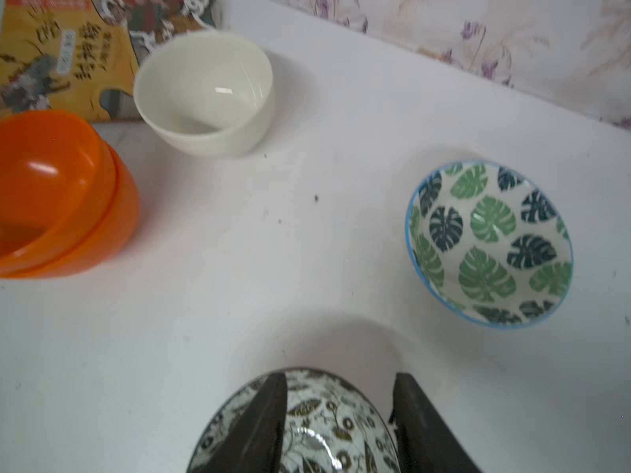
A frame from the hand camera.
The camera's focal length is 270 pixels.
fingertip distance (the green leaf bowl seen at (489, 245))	205 mm
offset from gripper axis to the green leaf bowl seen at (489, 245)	right 137 mm, down 26 mm
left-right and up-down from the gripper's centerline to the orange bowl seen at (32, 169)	left 236 mm, up 39 mm
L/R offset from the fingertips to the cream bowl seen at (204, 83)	left 134 mm
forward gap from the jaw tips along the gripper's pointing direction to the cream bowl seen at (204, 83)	240 mm
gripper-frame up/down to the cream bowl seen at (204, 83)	up 96 mm
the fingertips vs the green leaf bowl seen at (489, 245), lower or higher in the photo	lower
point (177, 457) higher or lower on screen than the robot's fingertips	lower
